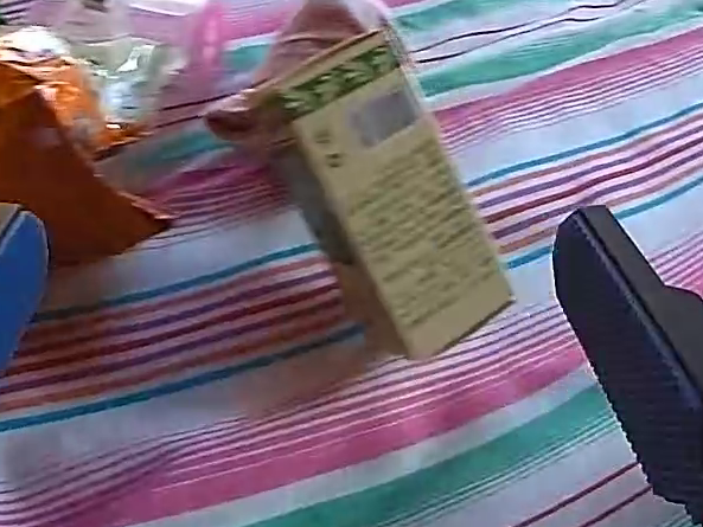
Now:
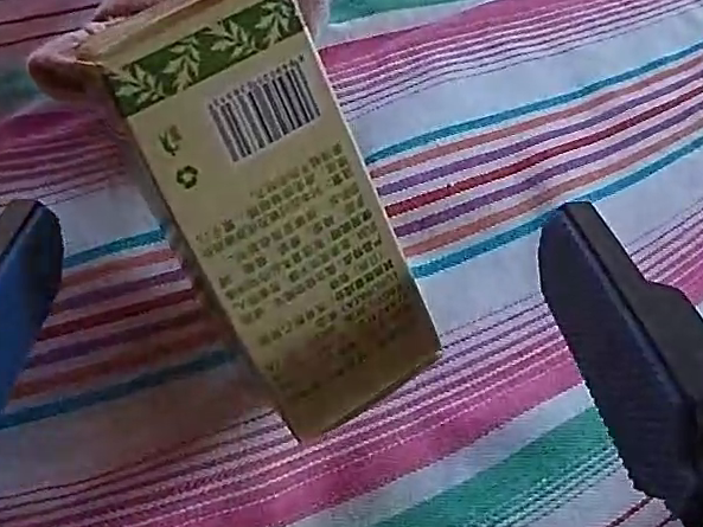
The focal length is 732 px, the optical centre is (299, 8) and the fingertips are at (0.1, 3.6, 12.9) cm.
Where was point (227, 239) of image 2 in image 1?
[362, 203]
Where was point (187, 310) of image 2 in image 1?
[324, 300]
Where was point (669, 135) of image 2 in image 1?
[700, 162]
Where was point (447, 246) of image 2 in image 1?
[519, 250]
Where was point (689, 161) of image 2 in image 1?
out of view
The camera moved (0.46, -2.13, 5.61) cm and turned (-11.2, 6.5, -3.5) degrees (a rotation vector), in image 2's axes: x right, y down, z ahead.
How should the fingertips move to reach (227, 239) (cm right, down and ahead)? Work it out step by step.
Match in image 1: (362, 203)
Lens distortion: small
Corrected for the turn = (362, 203) rotated by (11.2, -6.5, 3.5) degrees = (271, 56)
Shift in y = 56 − 239 = -183 px
Pixels from centre = 56 − 8 = 48 px
Depth = (focal length × move down − pixels from centre × move ahead) / shift = (732 × (-2.13) − 48 × 5.61) / (-183) = (-1559.16 − 269.28) / (-183) = -1828.44 / (-183) = 10.0 cm
Right of the camera = (x − centre x) × depth / focal length = (227 − 299) × 10.0 / 732 = -1.0 cm
Down from the camera = (y − centre y) × depth / focal length = (239 − 8) × 10.0 / 732 = 3.2 cm
Offset = (right, down, depth) − fingertips = (-1.0, 3.2, 10.0) − (0.1, 3.6, 12.9) = (-1.1, -0.4, -2.9) cm
If I closed now, would that point be between the fingertips? maybe
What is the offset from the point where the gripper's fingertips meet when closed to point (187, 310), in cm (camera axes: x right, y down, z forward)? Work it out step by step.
Match in image 1: (324, 300)
Lens distortion: large, but it has little effect on this depth
Corrected for the turn = (324, 300) rotated by (11.2, -6.5, 3.5) degrees = (229, 143)
Shift in y = 143 − 310 = -167 px
Pixels from centre = 143 − 8 = 135 px
Depth = (focal length × move down − pixels from centre × move ahead) / shift = (732 × (-2.13) − 135 × 5.61) / (-167) = (-1559.16 − 757.35) / (-167) = -2316.51 / (-167) = 13.9 cm
Right of the camera ≈ -2.3 cm
Down from the camera ≈ 6.2 cm
Offset = (right, down, depth) − fingertips = (-2.3, 6.2, 13.9) − (0.1, 3.6, 12.9) = (-2.4, 2.6, 1.0) cm
If I closed now, would that point be between the fingertips? no
